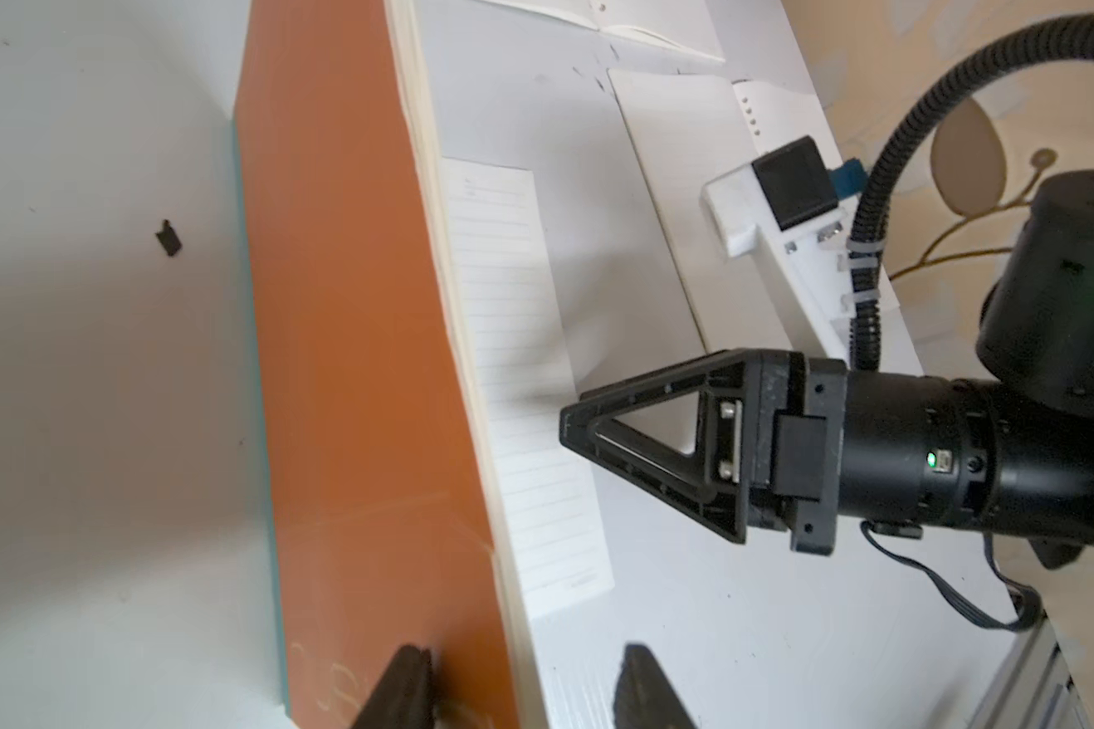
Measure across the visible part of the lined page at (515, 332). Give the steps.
True span ≈ 21.1 cm
Opposite edges: (481, 165), (570, 603)
Apparent span = √((570 - 481)² + (603 - 165)²) = 447 px
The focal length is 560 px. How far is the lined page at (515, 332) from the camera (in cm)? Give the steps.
Distance = focal length · true span / apparent span = 560 · 21.1 / 447 = 26.4 cm
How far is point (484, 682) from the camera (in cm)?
8.1
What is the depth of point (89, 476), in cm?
17.5
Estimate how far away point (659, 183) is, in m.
0.375
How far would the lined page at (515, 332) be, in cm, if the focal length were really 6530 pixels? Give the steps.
Distance = focal length · true span / apparent span = 6530 · 21.1 / 447 = 308.2 cm
